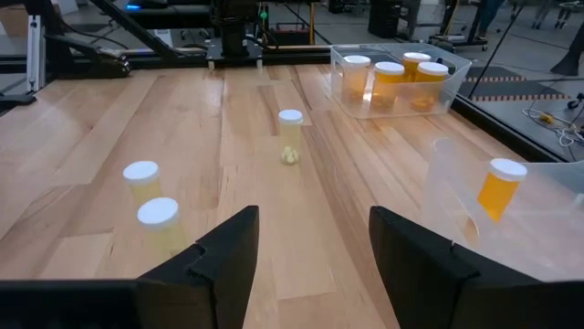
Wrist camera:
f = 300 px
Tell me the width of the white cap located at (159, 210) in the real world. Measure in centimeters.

Approximately 2.7 cm.

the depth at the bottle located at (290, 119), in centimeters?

About 32.8 cm.

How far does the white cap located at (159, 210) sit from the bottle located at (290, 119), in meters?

Estimated: 0.174 m.

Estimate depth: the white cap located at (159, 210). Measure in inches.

Somewhere near 8.1 in.

